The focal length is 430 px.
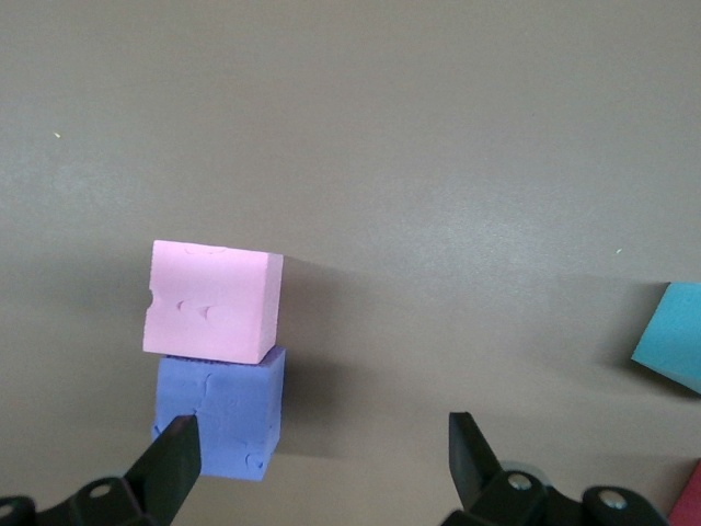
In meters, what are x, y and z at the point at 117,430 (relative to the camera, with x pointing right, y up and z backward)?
(-0.156, -0.110, -0.278)

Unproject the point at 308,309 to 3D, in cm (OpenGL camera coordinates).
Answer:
(-2.9, -3.0, -28.0)

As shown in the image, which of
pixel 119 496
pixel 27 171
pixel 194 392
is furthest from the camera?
pixel 27 171

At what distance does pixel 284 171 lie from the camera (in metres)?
0.280

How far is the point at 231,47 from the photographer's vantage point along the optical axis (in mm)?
279

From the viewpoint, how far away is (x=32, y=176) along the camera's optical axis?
0.278 meters

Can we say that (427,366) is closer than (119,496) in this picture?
No

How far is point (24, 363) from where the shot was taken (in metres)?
0.278

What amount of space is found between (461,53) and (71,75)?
0.851 feet

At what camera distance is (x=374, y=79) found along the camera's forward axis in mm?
280

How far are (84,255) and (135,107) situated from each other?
104 mm

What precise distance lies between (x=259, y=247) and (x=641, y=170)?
0.857 feet

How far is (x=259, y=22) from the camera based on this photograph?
11.01 inches

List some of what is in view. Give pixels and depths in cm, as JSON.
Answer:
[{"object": "purple cube", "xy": [219, 414], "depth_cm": 22.4}, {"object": "pink cube", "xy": [211, 301], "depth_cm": 22.3}]

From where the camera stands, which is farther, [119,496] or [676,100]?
[676,100]

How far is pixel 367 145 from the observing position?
0.280 m

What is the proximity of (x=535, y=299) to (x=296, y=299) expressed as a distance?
0.521 feet

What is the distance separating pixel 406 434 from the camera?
280mm
